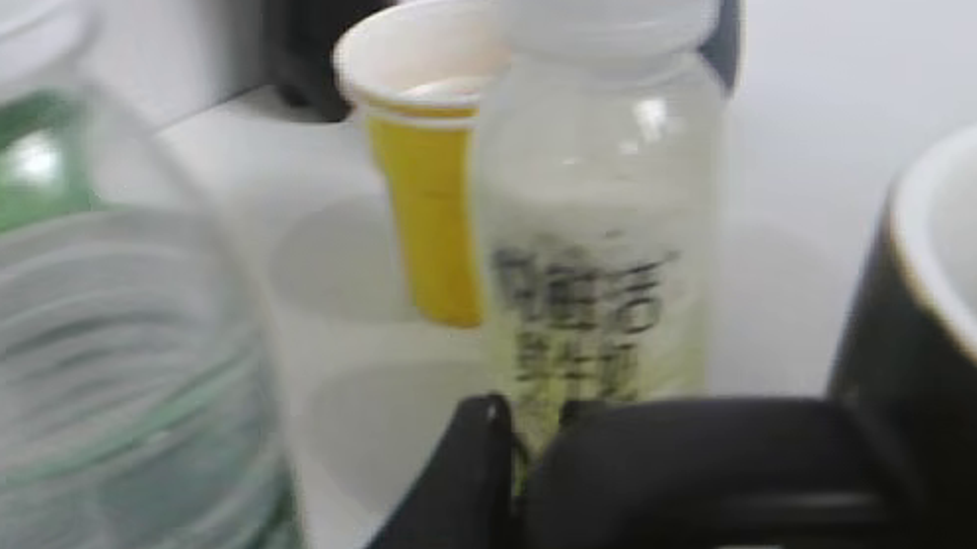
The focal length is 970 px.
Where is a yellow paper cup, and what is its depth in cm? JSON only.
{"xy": [423, 155], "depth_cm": 26.4}
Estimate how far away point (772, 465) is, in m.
0.072
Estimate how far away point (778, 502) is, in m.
0.070
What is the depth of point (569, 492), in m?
0.076
